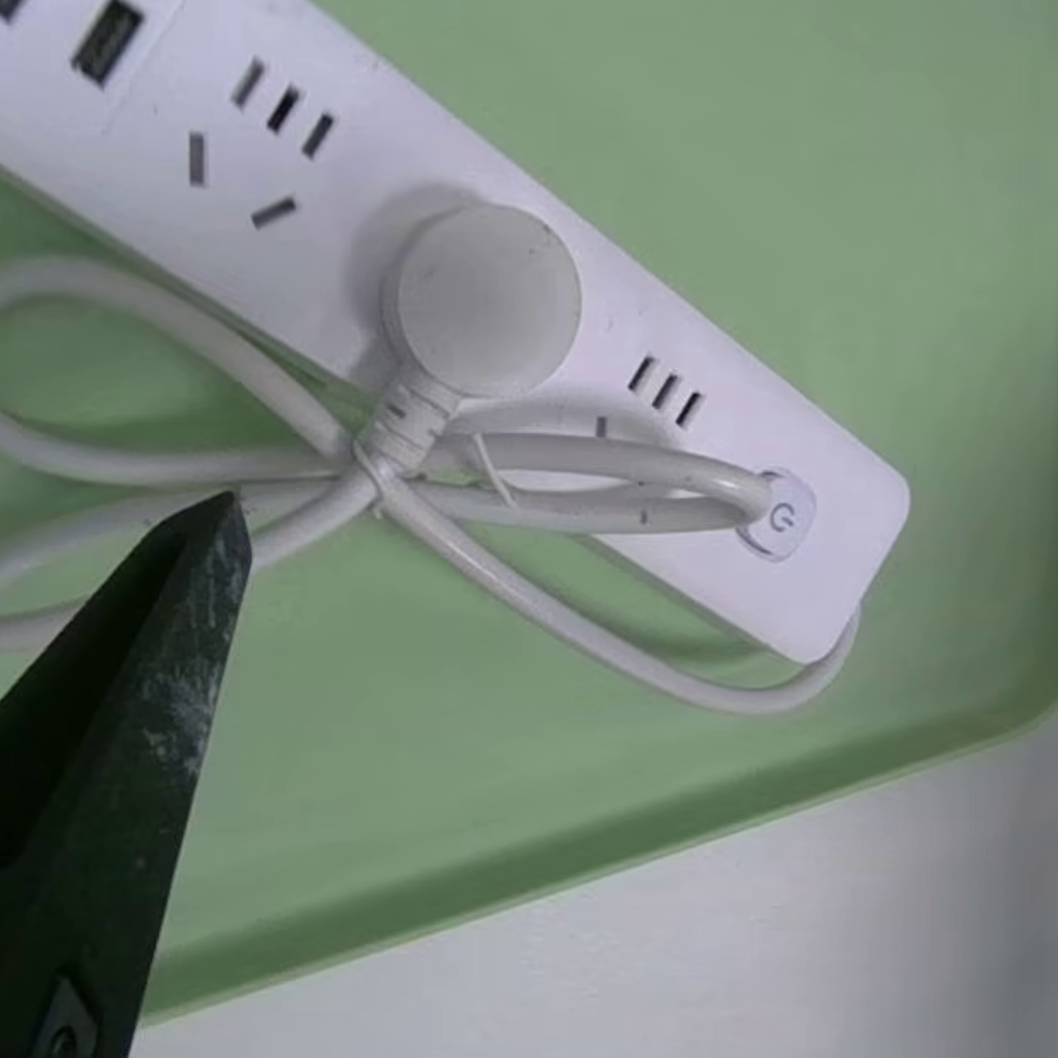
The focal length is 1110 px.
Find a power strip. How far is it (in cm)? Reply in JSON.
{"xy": [132, 69], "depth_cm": 16.5}
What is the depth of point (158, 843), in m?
0.094
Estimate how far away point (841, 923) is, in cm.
31.1
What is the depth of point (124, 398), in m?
0.202
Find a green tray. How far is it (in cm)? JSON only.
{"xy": [817, 112], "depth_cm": 25.0}
